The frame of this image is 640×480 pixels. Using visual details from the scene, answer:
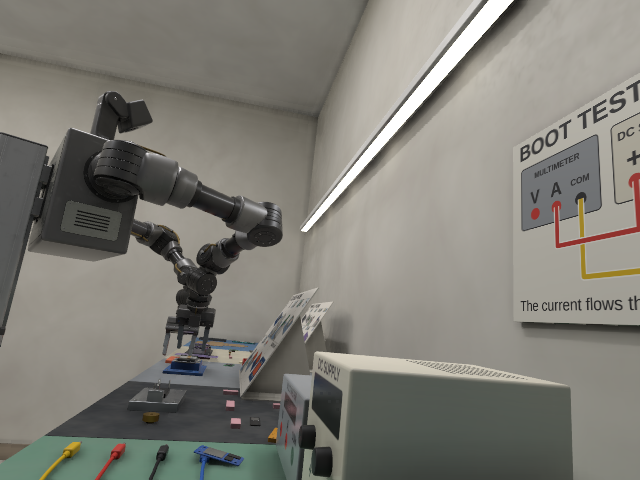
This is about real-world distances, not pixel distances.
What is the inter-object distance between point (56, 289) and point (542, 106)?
9.451 feet

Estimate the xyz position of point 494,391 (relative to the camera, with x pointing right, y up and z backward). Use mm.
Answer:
(129, -112, -290)

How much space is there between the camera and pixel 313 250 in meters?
2.545

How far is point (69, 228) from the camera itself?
2.879ft

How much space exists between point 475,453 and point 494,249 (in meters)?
0.505

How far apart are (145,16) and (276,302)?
1962 mm

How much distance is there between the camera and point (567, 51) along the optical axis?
609 mm

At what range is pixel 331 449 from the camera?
288mm

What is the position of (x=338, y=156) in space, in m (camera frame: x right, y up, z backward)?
(0.103, 0.466, -2.186)

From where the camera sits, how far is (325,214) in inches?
91.34

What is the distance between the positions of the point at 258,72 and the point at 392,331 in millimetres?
2183

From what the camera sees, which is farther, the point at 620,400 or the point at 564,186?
the point at 564,186

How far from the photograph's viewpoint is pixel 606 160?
0.500 metres

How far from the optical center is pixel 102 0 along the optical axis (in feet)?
7.115

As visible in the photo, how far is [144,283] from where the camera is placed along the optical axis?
267.6cm

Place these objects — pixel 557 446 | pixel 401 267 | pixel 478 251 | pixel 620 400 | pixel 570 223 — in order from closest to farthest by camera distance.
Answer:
1. pixel 557 446
2. pixel 620 400
3. pixel 570 223
4. pixel 478 251
5. pixel 401 267

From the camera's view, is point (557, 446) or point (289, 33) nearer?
point (557, 446)

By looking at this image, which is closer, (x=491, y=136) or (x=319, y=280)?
(x=491, y=136)

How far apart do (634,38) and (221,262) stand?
1.020 meters

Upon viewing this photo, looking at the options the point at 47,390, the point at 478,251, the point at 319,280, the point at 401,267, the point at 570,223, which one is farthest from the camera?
the point at 47,390

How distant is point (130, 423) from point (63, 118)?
9.386 ft

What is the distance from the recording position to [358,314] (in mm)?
1445

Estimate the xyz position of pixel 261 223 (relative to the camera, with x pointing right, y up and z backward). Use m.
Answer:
(-0.156, 0.044, -1.044)
